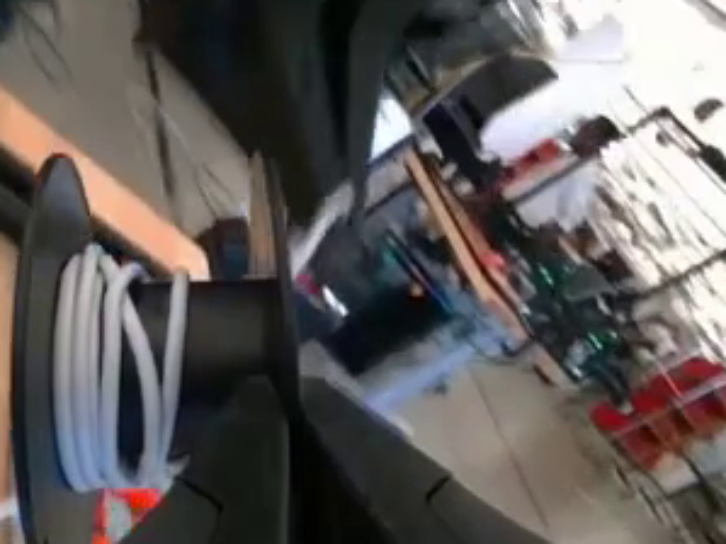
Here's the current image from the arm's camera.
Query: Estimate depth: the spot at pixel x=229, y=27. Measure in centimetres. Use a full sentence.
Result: The camera sees the spot at pixel x=229, y=27 at a depth of 21.3 cm.
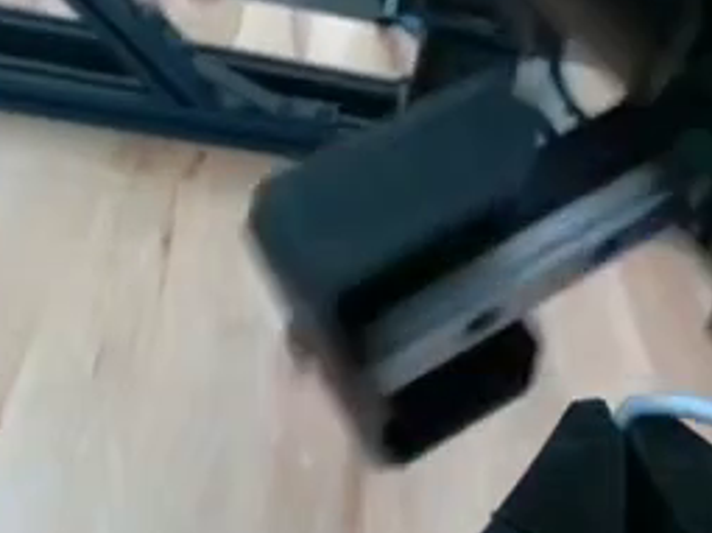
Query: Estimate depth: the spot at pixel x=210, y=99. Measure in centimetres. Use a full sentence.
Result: The camera sees the spot at pixel x=210, y=99 at a depth of 49.1 cm.
